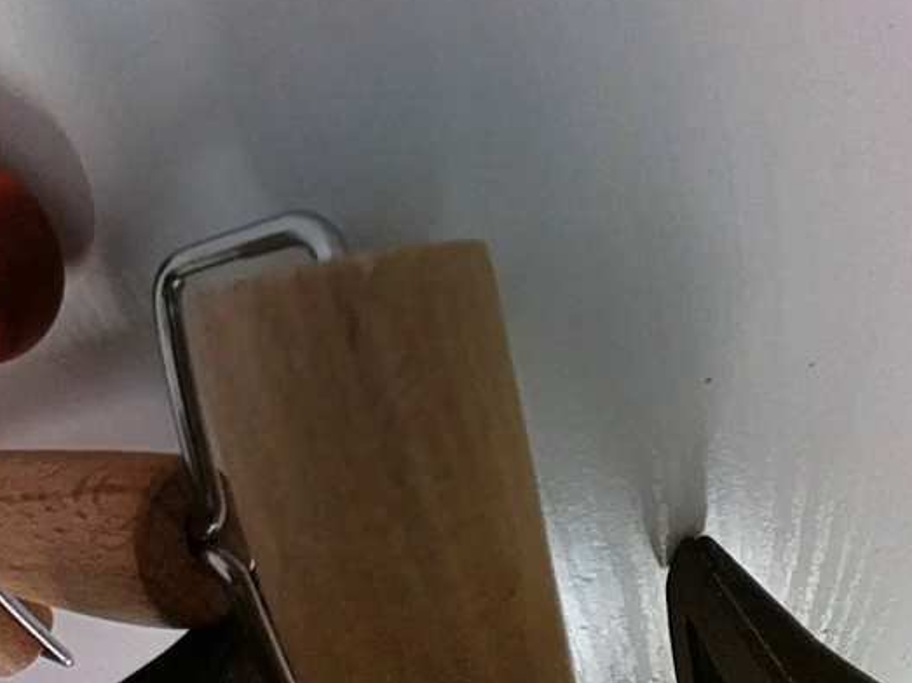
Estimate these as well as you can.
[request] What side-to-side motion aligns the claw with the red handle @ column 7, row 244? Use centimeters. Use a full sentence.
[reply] Laterally, the red handle @ column 7, row 244 lies away from the gripper tips by 6 cm left.
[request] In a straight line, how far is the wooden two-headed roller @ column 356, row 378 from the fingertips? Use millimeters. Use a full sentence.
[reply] Distance from the claw tips to the wooden two-headed roller @ column 356, row 378 is estimated at 58 mm.
